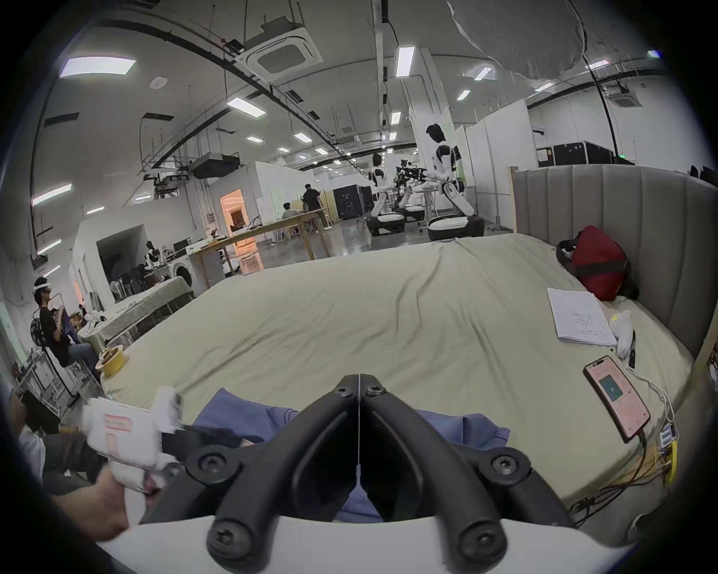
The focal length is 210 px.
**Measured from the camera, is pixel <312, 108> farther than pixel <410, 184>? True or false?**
true

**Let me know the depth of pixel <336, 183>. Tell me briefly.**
That's 7.94 metres.

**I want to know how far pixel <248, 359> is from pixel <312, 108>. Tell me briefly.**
About 9.39 metres apart.

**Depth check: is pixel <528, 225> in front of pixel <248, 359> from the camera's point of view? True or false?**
false

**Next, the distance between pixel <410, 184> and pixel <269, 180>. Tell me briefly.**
The distance is about 5.19 metres.

